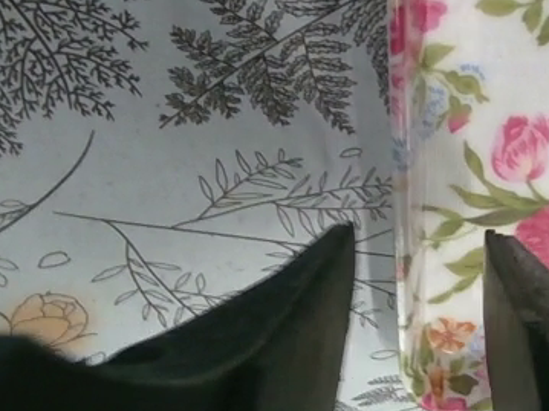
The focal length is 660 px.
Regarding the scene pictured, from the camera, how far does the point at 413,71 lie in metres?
0.14

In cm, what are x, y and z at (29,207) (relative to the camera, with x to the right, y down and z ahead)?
(-5.0, 0.0, 15.5)

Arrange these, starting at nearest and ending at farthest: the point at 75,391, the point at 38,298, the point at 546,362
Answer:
the point at 75,391 → the point at 546,362 → the point at 38,298

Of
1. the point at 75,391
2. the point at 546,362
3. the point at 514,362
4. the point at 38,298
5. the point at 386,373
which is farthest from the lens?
the point at 386,373

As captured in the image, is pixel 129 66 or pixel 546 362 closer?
pixel 546 362

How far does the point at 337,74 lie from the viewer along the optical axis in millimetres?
140

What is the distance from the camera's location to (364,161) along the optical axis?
0.503 feet

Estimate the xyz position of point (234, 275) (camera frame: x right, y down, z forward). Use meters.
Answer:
(-0.009, 0.017, 0.171)

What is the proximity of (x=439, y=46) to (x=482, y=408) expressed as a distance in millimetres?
111

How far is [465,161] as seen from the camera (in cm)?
15.2

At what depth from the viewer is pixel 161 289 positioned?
0.564ft

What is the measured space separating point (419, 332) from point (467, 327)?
0.02 meters

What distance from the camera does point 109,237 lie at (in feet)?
0.53

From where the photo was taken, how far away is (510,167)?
0.503 feet

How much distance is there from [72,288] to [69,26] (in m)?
0.07

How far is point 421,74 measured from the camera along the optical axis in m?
0.14

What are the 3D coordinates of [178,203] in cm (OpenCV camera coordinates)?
(-2.1, -0.1, 15.7)

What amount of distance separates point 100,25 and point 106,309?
73 mm

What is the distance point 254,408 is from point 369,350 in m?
0.13

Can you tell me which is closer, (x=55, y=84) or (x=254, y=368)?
(x=254, y=368)

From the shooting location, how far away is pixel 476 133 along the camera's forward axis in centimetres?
14.7

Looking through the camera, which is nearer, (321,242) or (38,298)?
(321,242)
